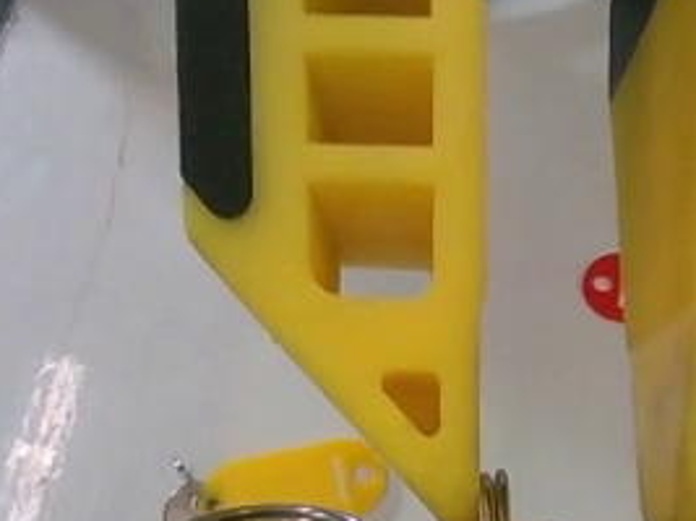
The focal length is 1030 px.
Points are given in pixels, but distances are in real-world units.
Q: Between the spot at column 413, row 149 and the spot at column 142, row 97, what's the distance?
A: 27.6 cm.
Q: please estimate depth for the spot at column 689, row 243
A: 9.1 cm.
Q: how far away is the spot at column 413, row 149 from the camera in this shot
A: 8.7 cm.
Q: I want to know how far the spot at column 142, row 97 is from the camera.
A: 35.0 cm.
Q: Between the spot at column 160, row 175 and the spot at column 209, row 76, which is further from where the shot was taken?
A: The spot at column 160, row 175.
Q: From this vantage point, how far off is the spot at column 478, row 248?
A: 8.7 cm.
